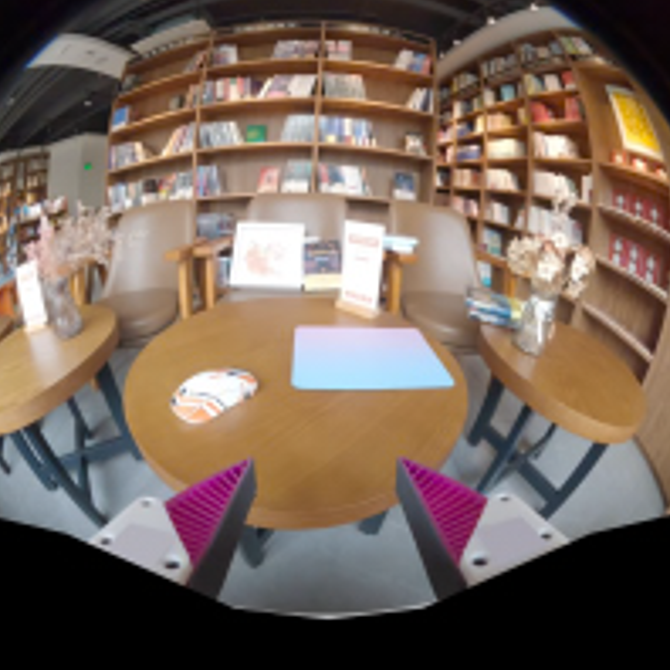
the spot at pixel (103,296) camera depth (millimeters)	1079
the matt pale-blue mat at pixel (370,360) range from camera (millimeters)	513
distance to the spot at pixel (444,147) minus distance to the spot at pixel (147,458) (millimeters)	3076
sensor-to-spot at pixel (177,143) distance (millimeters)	1592
